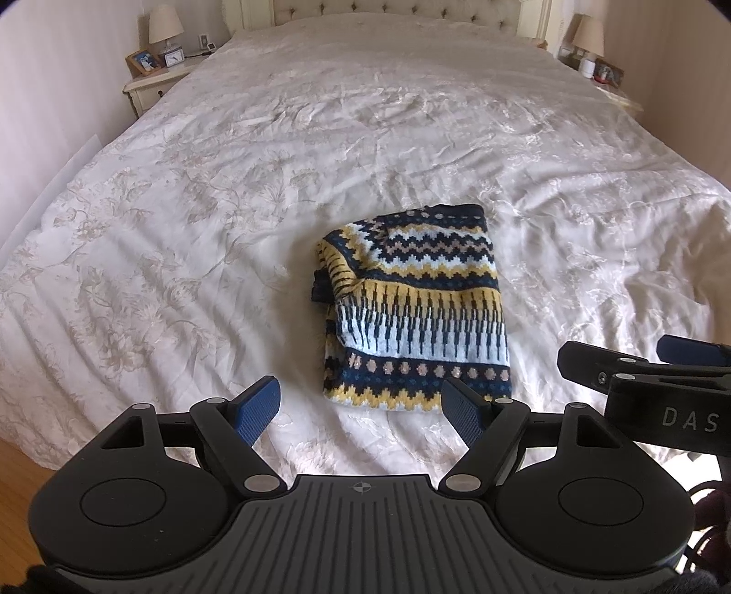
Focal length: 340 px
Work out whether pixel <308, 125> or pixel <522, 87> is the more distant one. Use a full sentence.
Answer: Between pixel <308, 125> and pixel <522, 87>, the more distant from the lens is pixel <522, 87>.
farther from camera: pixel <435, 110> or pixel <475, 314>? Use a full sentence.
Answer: Of pixel <435, 110> and pixel <475, 314>, the one with the larger depth is pixel <435, 110>.
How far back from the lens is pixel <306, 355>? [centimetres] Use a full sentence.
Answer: The depth of pixel <306, 355> is 34.6 centimeters.
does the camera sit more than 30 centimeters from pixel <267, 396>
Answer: no
